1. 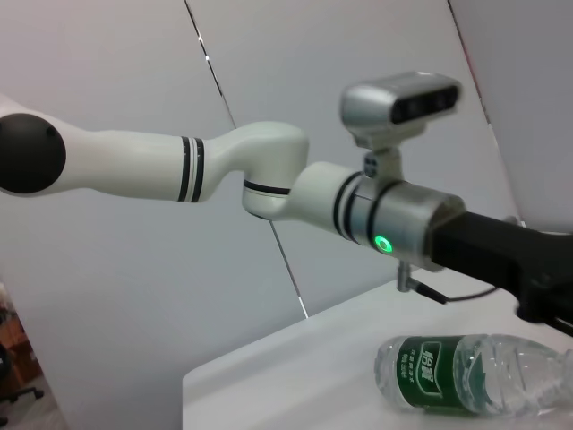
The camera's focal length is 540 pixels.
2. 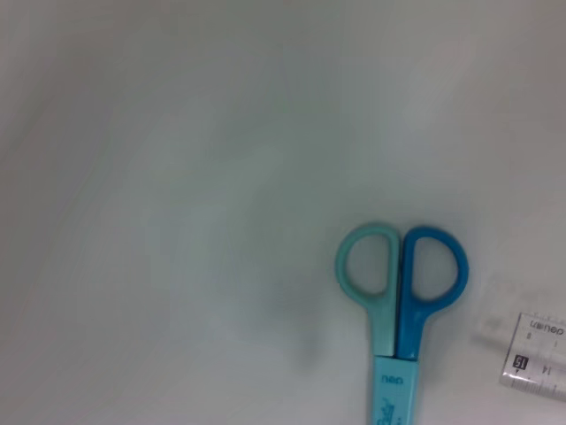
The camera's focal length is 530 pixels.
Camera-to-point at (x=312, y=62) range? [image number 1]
33.7 in

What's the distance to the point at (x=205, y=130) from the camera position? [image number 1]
32.5 in

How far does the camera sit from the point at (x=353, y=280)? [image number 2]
8.9 in

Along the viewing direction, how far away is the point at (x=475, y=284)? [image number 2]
8.6 in

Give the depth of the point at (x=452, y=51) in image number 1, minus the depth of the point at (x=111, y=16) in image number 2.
26.1 in

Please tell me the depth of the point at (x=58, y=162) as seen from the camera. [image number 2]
9.8 in

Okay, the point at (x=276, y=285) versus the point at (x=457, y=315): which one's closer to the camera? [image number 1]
The point at (x=457, y=315)

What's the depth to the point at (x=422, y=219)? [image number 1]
15.9 in

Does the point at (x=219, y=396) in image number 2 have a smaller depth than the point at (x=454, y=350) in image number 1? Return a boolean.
True

